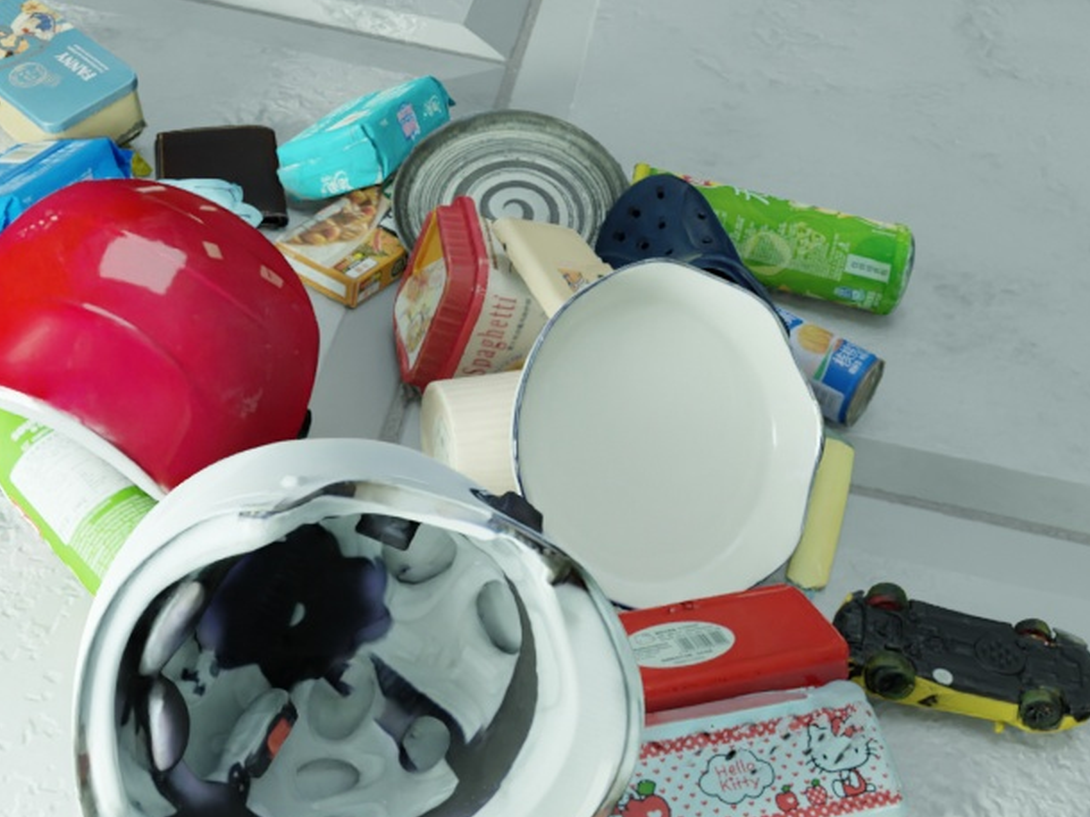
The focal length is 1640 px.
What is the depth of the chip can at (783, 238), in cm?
124.3
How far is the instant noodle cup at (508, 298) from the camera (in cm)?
109.5
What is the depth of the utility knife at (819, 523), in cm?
103.8
